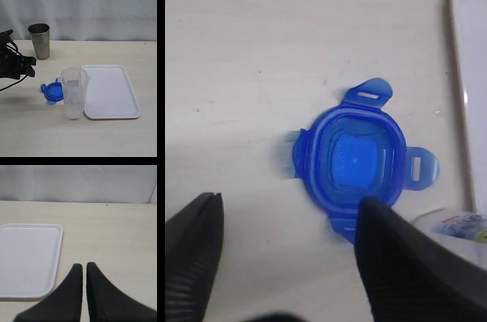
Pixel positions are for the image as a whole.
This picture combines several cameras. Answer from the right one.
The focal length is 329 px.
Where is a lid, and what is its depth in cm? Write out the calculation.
Position in the image: (356, 165)
Opposite edges: (326, 110), (394, 203)
Span in pixels = √((394 - 326)² + (203 - 110)²) = 115 px
True span ≈ 8.6 cm
Depth = focal length × true span / span in pixels = 329 × 8.6 / 115 = 24.6 cm
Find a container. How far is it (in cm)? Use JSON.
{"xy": [472, 228], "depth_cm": 21.6}
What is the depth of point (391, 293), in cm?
9.4
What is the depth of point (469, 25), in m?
0.294
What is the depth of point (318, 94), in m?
0.236
